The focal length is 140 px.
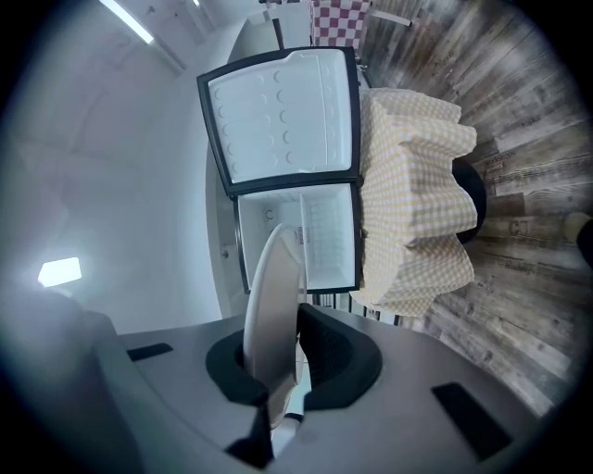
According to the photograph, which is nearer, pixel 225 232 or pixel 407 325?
pixel 407 325

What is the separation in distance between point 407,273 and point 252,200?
570 mm

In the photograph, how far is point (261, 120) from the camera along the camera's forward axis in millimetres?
327

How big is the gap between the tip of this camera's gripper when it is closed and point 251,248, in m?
0.50

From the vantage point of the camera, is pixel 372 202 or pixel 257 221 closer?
pixel 372 202

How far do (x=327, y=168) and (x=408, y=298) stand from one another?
1.604 feet

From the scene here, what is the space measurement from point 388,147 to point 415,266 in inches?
11.03

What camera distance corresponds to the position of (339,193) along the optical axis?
54.5cm

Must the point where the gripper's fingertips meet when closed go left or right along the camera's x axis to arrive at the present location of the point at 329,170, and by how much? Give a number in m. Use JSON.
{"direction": "right", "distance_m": 0.100}

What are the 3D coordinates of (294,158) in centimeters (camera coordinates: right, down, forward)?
(-0.8, -23.6, 39.1)

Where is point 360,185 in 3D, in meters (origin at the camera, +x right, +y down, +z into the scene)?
(0.223, -0.179, 0.448)

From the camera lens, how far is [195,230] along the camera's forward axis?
5.040 ft

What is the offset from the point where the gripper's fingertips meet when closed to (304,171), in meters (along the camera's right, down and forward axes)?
(0.029, -0.243, 0.279)

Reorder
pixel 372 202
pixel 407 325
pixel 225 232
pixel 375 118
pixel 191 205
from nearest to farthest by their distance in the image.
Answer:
pixel 375 118 → pixel 372 202 → pixel 407 325 → pixel 191 205 → pixel 225 232

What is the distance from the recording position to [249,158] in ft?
1.29

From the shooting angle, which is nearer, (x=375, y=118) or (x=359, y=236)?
(x=375, y=118)

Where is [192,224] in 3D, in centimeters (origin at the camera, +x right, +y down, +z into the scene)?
(-132.8, -16.0, 154.4)

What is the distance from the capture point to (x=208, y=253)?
4.964 feet

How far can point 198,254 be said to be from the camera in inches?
60.91

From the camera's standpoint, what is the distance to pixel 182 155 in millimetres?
1552

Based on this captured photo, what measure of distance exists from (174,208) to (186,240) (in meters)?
0.52

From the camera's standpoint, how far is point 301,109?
30.7 centimetres

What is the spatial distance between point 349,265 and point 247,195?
0.47 metres

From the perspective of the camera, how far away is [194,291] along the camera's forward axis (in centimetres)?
160.8

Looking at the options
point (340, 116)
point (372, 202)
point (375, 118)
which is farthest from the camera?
point (372, 202)

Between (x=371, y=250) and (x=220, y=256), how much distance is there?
177.5 cm

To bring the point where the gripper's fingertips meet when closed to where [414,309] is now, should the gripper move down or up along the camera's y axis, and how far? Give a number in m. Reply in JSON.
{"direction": "down", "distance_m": 0.219}
